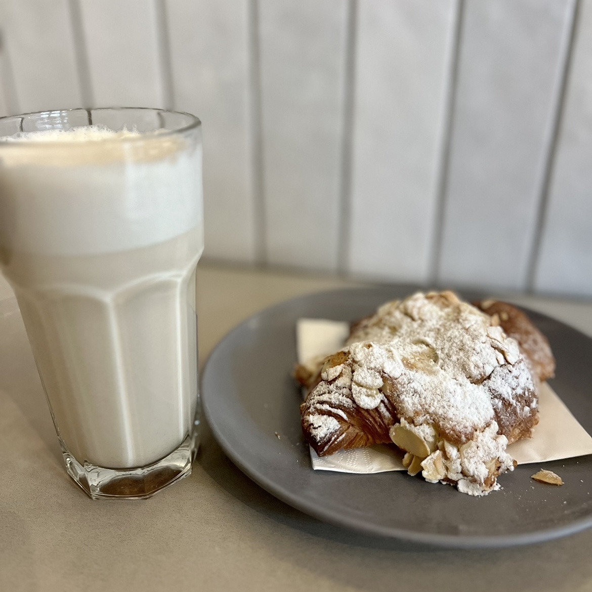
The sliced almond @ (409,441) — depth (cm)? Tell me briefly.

Looking through the camera, the sliced almond @ (409,441) is about 41 cm away.

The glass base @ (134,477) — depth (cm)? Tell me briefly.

Looking through the camera, the glass base @ (134,477) is about 42 cm away.

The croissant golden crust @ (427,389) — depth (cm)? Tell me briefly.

Looking through the camera, the croissant golden crust @ (427,389) is about 41 cm away.

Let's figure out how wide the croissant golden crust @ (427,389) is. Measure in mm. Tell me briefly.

The estimated width of the croissant golden crust @ (427,389) is 93 mm.

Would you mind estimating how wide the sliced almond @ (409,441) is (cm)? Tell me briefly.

The estimated width of the sliced almond @ (409,441) is 1 cm.

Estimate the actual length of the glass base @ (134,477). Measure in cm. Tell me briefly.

The length of the glass base @ (134,477) is about 6 cm.

